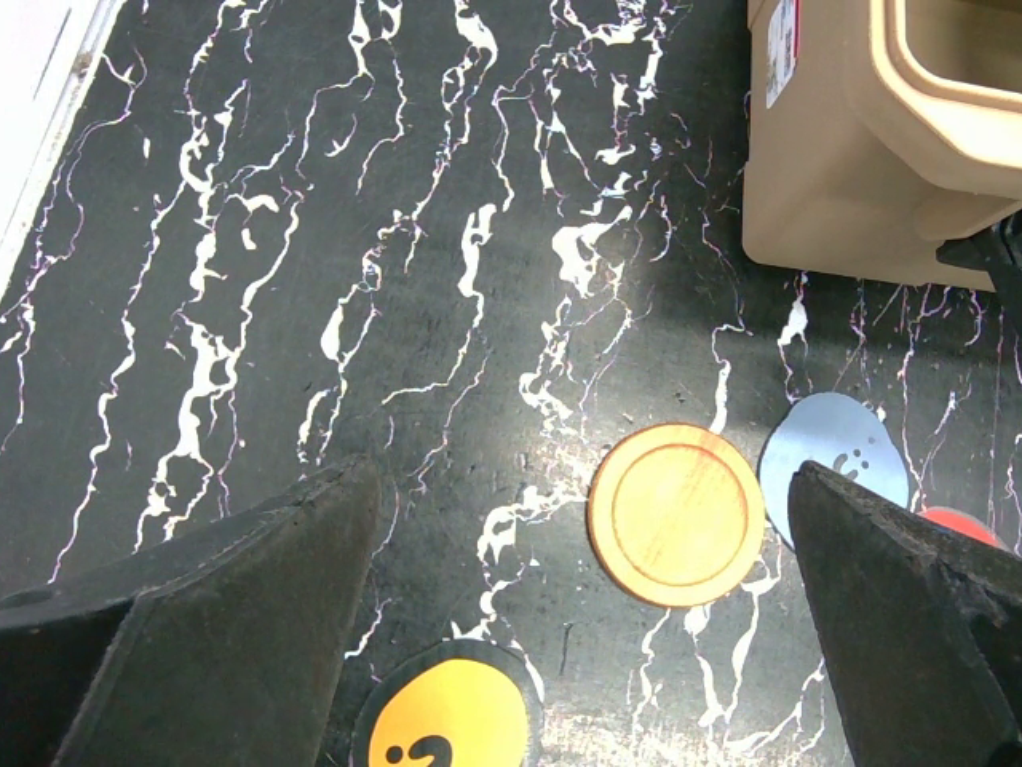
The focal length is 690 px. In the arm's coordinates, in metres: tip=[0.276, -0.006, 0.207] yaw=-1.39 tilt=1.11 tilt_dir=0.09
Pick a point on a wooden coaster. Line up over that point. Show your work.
Wooden coaster: pixel (673, 504)
Spot straight below the gripper: (518, 514)
Offset right in the image ≈ 0.075 m
Offset up in the image ≈ 0.005 m
Image right, in the arm's axes = (cos(yaw), sin(yaw)) = (cos(-1.39), sin(-1.39)) = (0.180, -0.984)
Image up, in the arm's axes = (-sin(yaw), cos(yaw)) = (0.984, 0.180)
Move = offset right × image right + offset up × image up = 0.075 × (0.180, -0.984) + 0.005 × (0.984, 0.180) = (0.018, -0.073) m
New position = tip + move = (0.276, -0.006) + (0.018, -0.073) = (0.294, -0.079) m
Distance to move = √(0.018² + (-0.073)²) = 0.075 m
Lined up to begin with (within 0.02 m)? 0.075 ≥ 0.02, so no
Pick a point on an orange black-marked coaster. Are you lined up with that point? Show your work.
Orange black-marked coaster: pixel (452, 715)
Spot straight below the gripper: (518, 514)
Offset right in the image ≈ -0.029 m
Offset up in the image ≈ -0.090 m
Image right, in the arm's axes = (cos(yaw), sin(yaw)) = (cos(-1.39), sin(-1.39)) = (0.180, -0.984)
Image up, in the arm's axes = (-sin(yaw), cos(yaw)) = (0.984, 0.180)
Move = offset right × image right + offset up × image up = -0.029 × (0.180, -0.984) + (-0.090) × (0.984, 0.180) = (-0.094, 0.012) m
New position = tip + move = (0.276, -0.006) + (-0.094, 0.012) = (0.182, 0.006) m
Distance to move = √((-0.094)² + 0.012²) = 0.095 m
Lined up (within 0.02 m)? 0.095 ≥ 0.02, so no
